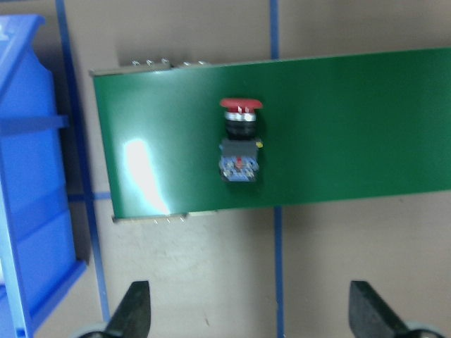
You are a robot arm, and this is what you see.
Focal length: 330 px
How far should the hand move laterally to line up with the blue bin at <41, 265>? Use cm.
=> 21.0 centimetres to the left
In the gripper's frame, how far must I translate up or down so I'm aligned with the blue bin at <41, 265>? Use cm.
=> 6.3 centimetres down
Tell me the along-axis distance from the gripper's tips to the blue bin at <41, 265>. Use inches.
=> approx. 6.9 inches
